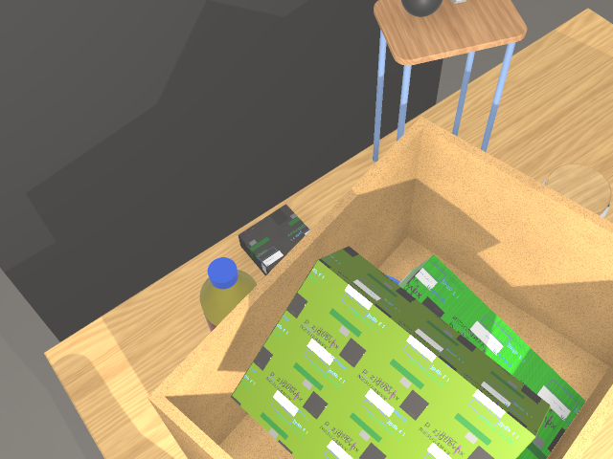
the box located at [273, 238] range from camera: 92.4 centimetres
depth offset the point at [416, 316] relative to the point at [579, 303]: -21.5 centimetres
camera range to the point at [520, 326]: 87.6 centimetres
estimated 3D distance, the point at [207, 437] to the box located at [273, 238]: 36.5 centimetres
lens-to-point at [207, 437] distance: 59.8 centimetres
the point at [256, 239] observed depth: 92.4 centimetres
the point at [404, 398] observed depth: 56.4 centimetres
